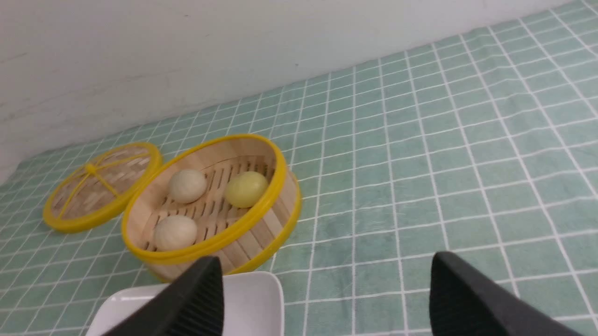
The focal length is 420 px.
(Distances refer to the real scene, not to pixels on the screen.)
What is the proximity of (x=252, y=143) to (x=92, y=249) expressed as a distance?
0.976 ft

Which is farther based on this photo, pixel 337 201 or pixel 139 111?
pixel 139 111

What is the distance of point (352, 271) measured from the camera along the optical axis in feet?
1.449

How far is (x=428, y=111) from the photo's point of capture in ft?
1.998

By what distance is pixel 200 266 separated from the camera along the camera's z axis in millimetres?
107

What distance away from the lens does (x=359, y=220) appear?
492mm

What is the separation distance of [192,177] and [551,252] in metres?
0.440

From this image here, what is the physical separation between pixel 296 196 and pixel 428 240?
179 mm

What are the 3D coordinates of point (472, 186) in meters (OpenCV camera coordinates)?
(0.182, 0.012, 0.472)

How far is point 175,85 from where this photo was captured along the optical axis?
889 millimetres

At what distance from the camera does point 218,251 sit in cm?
46.4

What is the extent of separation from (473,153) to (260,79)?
0.485m

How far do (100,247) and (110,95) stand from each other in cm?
41.6

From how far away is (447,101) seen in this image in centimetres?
61.1

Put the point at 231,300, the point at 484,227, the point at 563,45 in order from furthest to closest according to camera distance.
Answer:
the point at 563,45, the point at 231,300, the point at 484,227

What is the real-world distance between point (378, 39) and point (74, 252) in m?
0.623

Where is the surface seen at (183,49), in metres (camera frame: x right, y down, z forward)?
(-0.243, -0.247, 0.829)

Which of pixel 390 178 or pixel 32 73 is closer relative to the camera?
pixel 390 178

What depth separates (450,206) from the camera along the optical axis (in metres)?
0.461

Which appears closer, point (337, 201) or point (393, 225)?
point (393, 225)

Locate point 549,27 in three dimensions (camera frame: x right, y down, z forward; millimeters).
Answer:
(375, -231, 661)

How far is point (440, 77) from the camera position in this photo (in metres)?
0.667

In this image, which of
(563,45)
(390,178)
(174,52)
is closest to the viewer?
(390,178)
